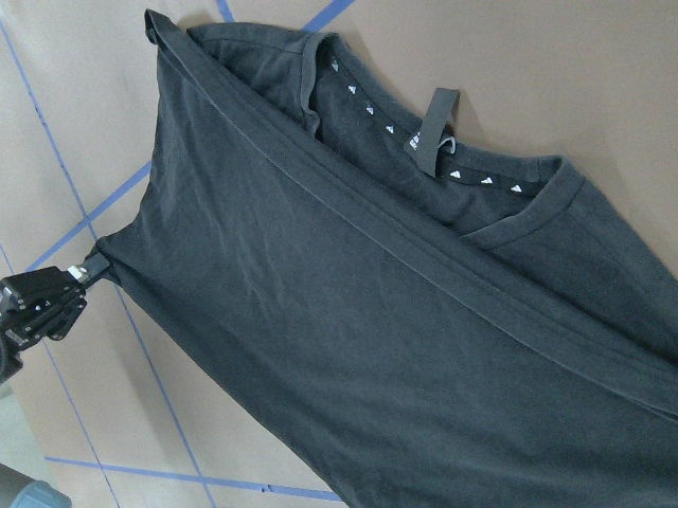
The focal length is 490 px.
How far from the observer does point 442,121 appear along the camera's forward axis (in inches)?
12.04

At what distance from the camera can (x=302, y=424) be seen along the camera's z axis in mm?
481

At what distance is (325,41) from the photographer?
0.339 m

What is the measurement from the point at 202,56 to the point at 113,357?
51.4cm

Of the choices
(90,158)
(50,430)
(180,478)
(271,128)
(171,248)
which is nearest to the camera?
(271,128)

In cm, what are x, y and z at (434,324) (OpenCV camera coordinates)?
(6.8, 5.2, 35.3)

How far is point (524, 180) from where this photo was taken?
0.286 meters

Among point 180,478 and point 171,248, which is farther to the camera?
point 180,478

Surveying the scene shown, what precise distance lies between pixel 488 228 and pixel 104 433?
32.85 inches

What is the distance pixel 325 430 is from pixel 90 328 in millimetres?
489

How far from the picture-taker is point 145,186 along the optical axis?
1.802 feet

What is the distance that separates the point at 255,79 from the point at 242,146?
6.0 cm

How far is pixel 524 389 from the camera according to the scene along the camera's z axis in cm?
32.1

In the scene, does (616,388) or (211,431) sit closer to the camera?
(616,388)

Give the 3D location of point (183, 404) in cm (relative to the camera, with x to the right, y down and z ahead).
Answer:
(-20.7, 20.2, 64.8)

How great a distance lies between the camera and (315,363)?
0.447 meters

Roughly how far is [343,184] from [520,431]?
0.210 metres

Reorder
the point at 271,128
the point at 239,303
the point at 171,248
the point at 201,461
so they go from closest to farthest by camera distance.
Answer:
1. the point at 271,128
2. the point at 239,303
3. the point at 171,248
4. the point at 201,461

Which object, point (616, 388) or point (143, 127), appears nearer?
point (616, 388)

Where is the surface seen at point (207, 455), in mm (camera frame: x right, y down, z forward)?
(-177, 270, 650)

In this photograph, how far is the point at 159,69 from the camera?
465 millimetres

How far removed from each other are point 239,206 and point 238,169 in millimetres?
34

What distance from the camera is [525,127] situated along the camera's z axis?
0.922ft
